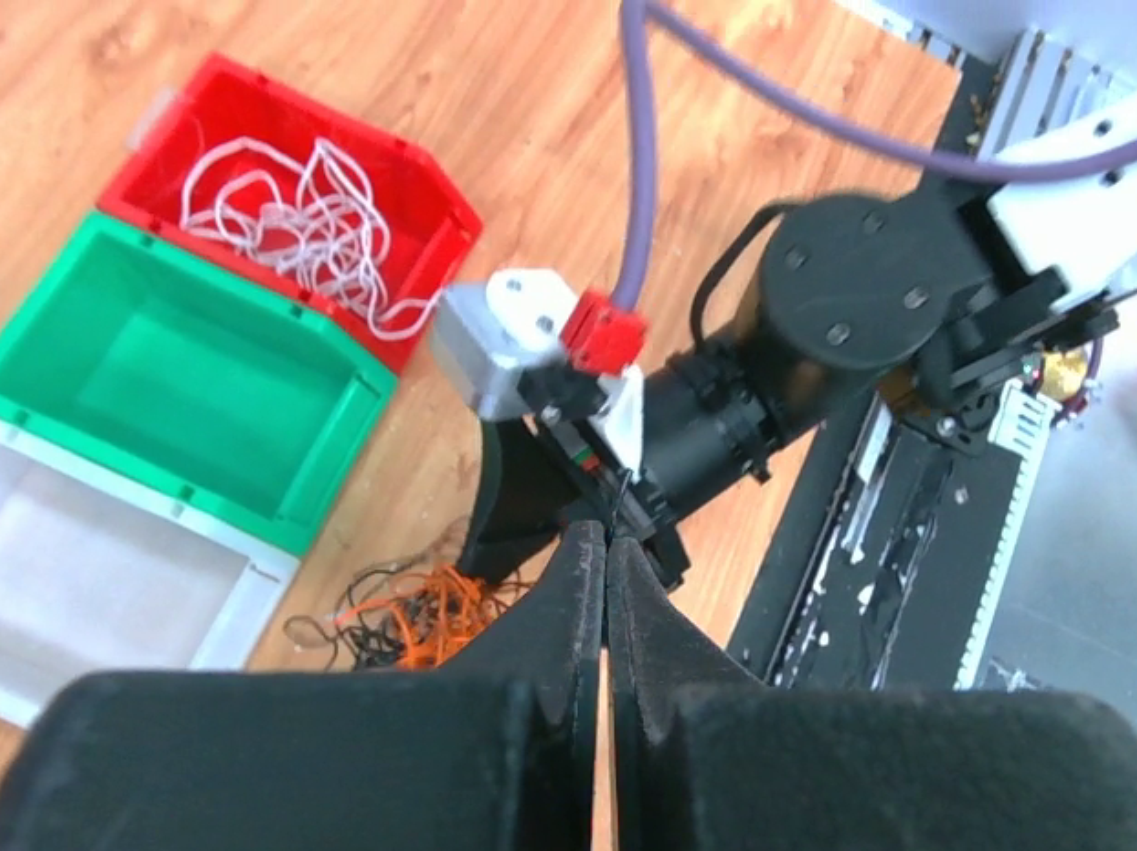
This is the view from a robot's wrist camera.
Q: Estimate the camera's range to the green rectangular bin @ (156, 364).
A. 12.0 inches
B. 19.1 inches
A: B
Q: From where this photo was taken, how far away is the red rectangular bin @ (231, 105)?
A. 18.7 inches
B. 9.0 inches
C. 79.8 inches
D. 38.6 inches
A: A
Q: Can I get the width of the green rectangular bin @ (156, 364)?
A. 8.1 inches
B. 4.7 inches
A: B
